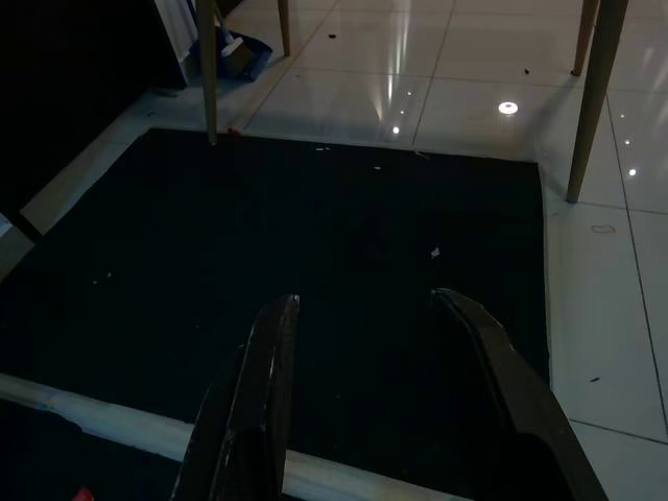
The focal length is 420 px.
In three-dimensional space, how far apart are the point at (555, 207) and the point at (638, 167)?
=> 285 millimeters.
Between the point at (430, 262) and the point at (157, 418), which is further from where the shot was taken?
=> The point at (430, 262).
For my depth test, please say which of the point at (555, 207) and the point at (244, 365) is the farther object.
=> The point at (555, 207).
Give me the depth of the point at (638, 167).
=> 1157 millimeters.
What's the depth to the point at (140, 394)?
=> 896 millimeters.
Estimate the distance from the camera to the point at (553, 197).
=> 1115 millimeters.
Estimate how far the point at (157, 418) lies from the point at (140, 394) in the physical scene.
=> 68 millimeters.
